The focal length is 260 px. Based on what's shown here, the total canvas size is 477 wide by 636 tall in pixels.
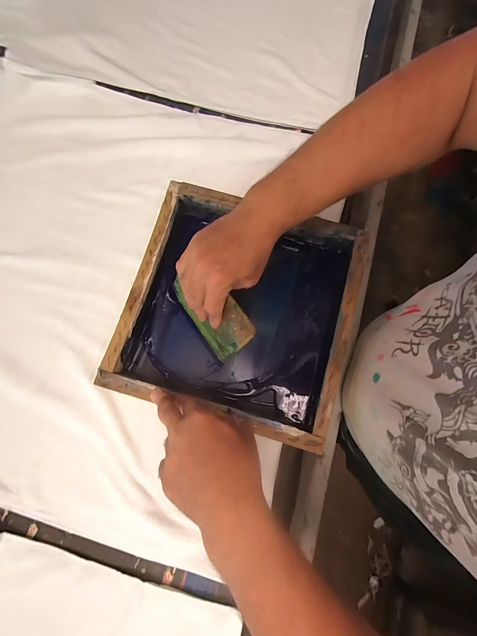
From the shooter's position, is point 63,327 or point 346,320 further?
point 63,327

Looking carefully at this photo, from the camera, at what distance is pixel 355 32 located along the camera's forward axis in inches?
22.37

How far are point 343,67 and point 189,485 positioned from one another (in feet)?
2.560

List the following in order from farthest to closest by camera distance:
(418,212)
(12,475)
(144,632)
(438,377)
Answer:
1. (418,212)
2. (12,475)
3. (144,632)
4. (438,377)

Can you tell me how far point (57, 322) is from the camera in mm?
427

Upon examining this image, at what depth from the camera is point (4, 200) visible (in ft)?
1.560

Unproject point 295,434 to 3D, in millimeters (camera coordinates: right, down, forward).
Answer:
(77, 156, 355)

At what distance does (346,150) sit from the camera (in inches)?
10.35

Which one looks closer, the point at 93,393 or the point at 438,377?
the point at 438,377

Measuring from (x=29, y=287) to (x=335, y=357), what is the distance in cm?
49.4

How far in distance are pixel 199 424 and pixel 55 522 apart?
303mm

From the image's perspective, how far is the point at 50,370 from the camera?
411 mm

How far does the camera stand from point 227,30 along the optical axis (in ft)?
1.851

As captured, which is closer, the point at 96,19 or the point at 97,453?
the point at 97,453

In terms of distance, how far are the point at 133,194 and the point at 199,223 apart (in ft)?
0.446

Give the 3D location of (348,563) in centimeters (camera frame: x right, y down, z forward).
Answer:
(50.4, 112.6, 121.1)

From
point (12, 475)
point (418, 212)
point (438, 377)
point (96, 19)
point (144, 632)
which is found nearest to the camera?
point (438, 377)

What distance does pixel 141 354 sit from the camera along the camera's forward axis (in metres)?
0.420

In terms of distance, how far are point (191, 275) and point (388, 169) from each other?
24.2 centimetres

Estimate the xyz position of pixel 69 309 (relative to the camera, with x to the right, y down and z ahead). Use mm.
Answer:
(-276, -14, 433)

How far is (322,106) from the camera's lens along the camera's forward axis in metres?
0.513

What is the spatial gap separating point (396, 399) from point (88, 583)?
465 millimetres

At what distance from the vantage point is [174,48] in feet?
1.835
